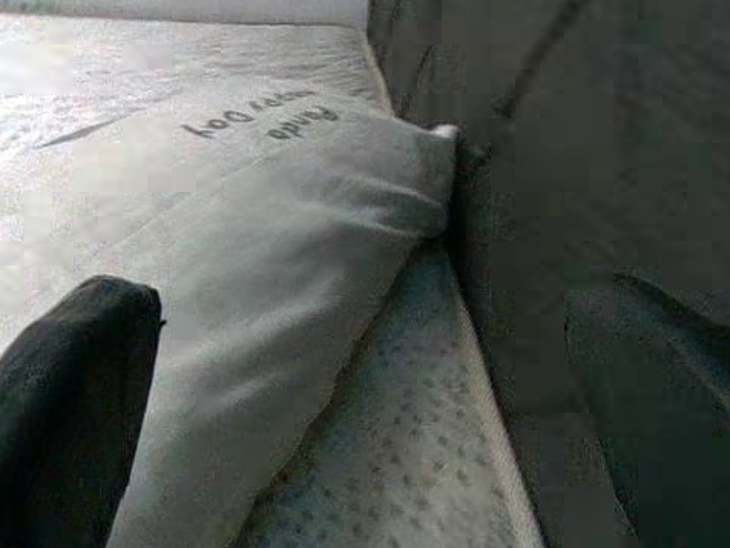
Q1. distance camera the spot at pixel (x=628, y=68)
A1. 32.0 cm

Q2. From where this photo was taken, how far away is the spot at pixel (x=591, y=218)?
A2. 35.4 cm

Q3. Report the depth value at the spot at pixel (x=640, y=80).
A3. 30.9 cm

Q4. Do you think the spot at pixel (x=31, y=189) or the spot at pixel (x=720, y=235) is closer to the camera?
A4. the spot at pixel (x=720, y=235)

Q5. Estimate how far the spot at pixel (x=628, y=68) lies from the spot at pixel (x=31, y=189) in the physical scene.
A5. 34.8 cm

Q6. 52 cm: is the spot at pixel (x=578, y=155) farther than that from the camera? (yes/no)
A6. no

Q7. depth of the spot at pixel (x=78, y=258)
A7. 32.7 cm

